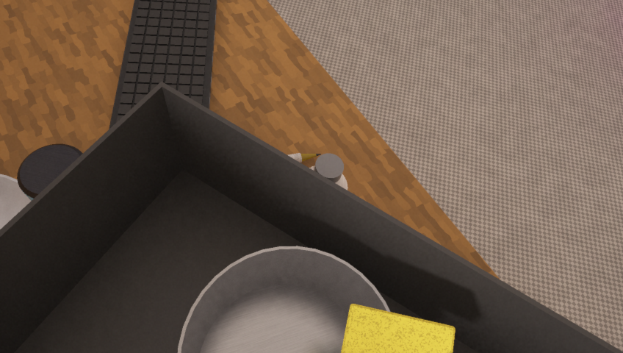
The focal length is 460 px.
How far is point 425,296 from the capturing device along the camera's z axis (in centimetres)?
50.4

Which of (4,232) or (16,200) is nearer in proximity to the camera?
(4,232)

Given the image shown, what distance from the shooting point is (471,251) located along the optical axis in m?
0.61

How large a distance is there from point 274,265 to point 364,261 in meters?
0.10

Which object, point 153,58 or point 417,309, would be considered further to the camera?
point 153,58

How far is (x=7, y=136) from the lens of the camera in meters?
0.61

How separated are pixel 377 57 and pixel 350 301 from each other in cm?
151.8

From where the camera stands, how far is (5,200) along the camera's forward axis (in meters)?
0.55

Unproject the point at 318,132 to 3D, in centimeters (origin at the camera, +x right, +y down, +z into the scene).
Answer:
(1.0, -6.5, 67.4)

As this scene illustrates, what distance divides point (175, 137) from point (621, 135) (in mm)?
1886

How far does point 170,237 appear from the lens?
566 mm

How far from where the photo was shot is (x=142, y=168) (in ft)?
1.71

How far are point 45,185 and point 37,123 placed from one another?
0.724 ft

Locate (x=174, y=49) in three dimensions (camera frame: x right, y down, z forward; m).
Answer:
(-0.208, -0.192, 0.697)

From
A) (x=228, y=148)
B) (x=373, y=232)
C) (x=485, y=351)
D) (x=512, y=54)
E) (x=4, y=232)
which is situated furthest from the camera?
(x=512, y=54)

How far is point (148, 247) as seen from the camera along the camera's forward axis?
1.828 feet

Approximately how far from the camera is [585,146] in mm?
1772
